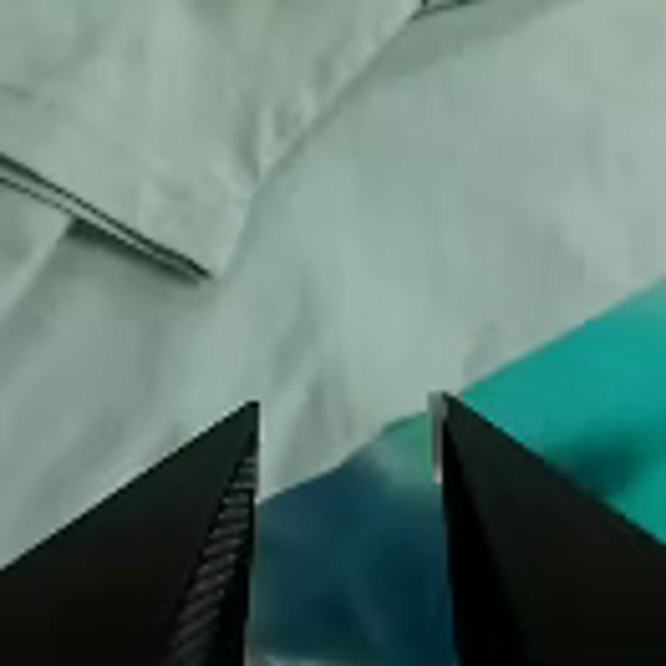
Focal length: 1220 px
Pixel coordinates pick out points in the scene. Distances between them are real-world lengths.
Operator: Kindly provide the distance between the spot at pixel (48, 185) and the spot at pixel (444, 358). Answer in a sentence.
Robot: The Euclidean distance from the spot at pixel (48, 185) to the spot at pixel (444, 358) measures 12.1 centimetres.
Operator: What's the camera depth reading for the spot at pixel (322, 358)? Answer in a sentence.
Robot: The camera sees the spot at pixel (322, 358) at a depth of 32.2 centimetres.
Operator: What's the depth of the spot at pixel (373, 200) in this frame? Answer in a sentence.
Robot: Seen from the camera, the spot at pixel (373, 200) lies at a depth of 32.7 centimetres.
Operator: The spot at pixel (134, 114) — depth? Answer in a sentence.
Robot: The depth of the spot at pixel (134, 114) is 29.4 centimetres.
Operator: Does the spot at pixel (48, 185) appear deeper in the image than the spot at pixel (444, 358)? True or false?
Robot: False.
